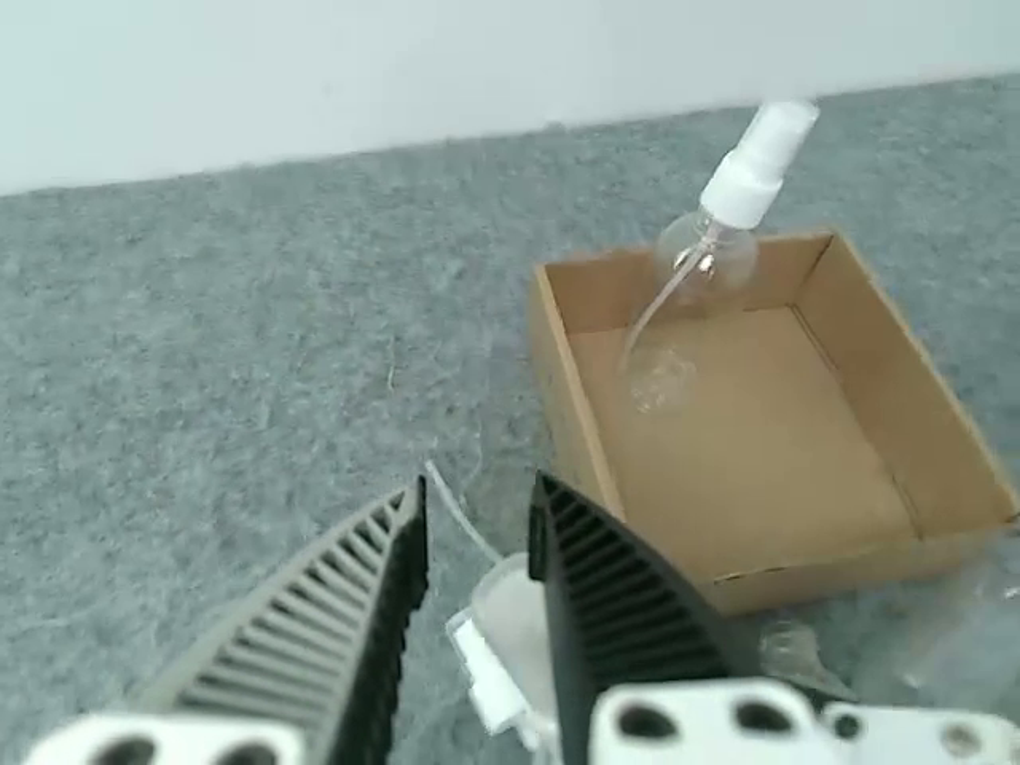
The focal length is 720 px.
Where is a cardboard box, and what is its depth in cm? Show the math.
Pixel: (823, 466)
Endpoints: (557, 456), (940, 379)
Span in the image = sqrt((940 - 557)**2 + (456 - 379)**2) = 391 px
Actual span ~ 15.9 cm
Depth = focal length * actual span / span in the image = 720 * 15.9 / 391 = 29.3 cm
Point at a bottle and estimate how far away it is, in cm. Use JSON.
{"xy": [660, 370], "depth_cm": 33.9}
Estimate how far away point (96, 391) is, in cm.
31.8
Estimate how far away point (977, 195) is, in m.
0.448
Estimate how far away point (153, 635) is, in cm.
25.7
